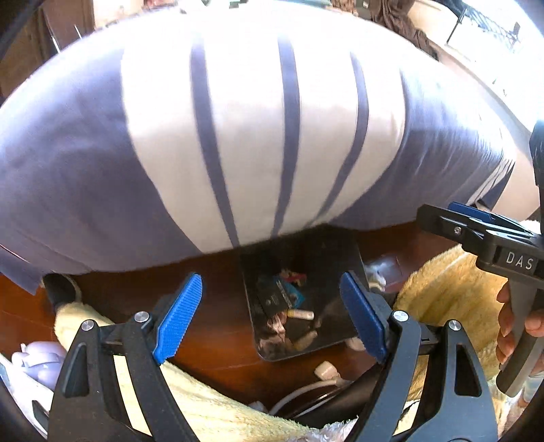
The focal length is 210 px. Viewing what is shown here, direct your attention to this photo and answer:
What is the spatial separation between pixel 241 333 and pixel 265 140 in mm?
450

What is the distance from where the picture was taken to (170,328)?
69 millimetres

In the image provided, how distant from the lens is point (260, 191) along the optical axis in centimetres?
17.0

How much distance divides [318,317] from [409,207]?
1.078 feet

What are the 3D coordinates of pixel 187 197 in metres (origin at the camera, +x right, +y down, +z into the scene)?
(-0.066, -0.017, 0.152)

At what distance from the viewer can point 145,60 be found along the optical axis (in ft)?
0.257

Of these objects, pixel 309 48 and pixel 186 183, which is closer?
pixel 309 48

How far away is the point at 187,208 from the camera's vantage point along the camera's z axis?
16.5cm

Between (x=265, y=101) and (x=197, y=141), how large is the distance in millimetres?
47

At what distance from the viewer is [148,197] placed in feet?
0.456

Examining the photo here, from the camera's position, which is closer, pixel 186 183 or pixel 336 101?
pixel 336 101

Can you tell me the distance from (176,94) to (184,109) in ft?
0.036

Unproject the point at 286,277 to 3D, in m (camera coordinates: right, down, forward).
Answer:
(0.032, 0.141, 0.496)

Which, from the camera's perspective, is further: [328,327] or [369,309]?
[328,327]

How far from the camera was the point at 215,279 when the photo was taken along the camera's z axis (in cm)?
48.7

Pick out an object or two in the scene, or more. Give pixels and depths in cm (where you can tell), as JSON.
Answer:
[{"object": "cream fleece fabric", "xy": [452, 282]}, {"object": "purple-and-white striped bedspread", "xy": [238, 136], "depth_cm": 12.0}, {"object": "wooden floor", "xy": [211, 326], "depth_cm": 43.7}, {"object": "dark bin", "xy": [303, 306], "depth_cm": 46.7}]

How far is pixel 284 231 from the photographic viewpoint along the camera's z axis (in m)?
0.280

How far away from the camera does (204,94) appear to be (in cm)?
9.8
